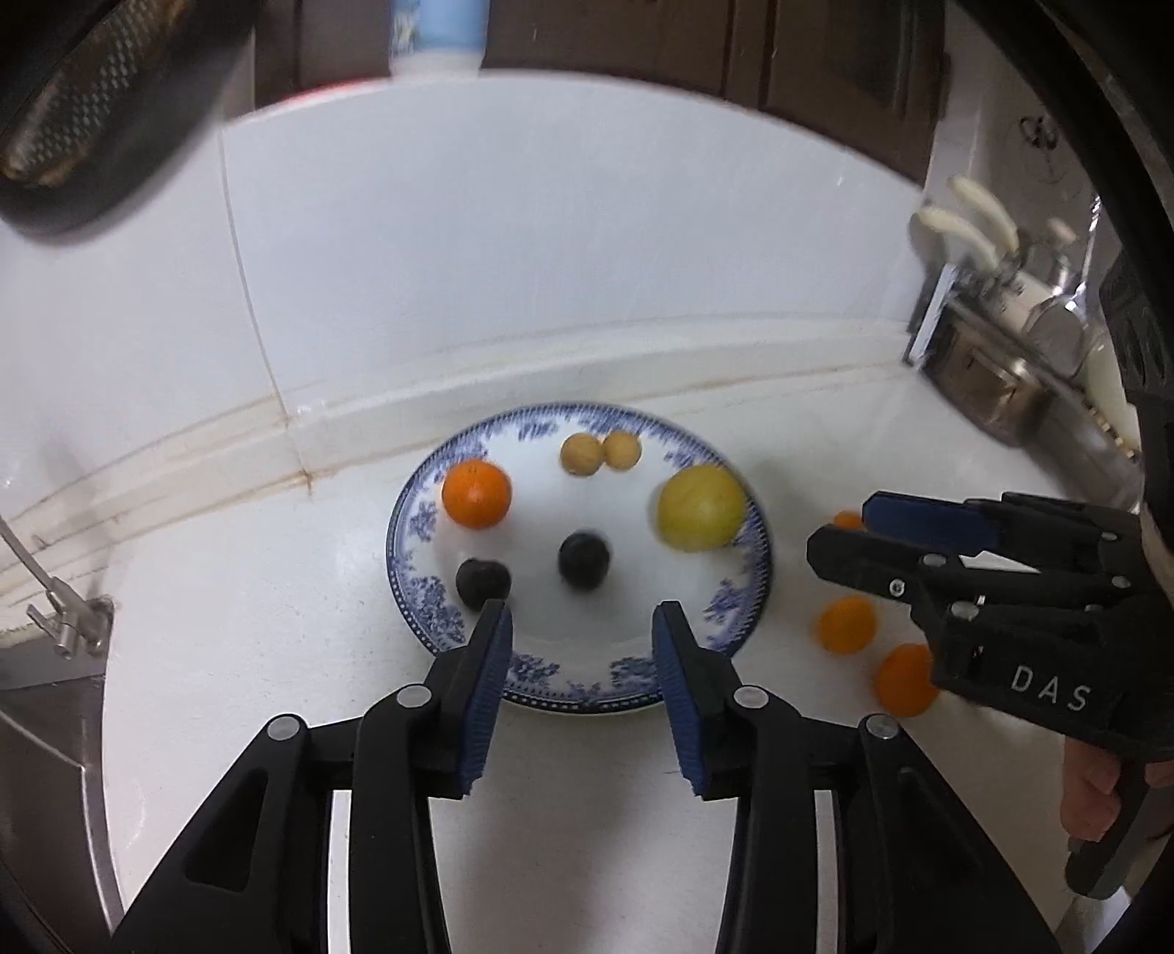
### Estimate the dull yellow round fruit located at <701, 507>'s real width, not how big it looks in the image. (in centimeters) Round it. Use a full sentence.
The width across the dull yellow round fruit located at <701, 507> works out to 5 cm.

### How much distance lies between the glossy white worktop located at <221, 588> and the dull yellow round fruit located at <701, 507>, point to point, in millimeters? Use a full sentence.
Taking depth into account, the glossy white worktop located at <221, 588> and the dull yellow round fruit located at <701, 507> are 292 mm apart.

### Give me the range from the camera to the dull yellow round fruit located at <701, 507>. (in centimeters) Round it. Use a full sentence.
Along the camera's viewing axis, the dull yellow round fruit located at <701, 507> is 23 cm out.

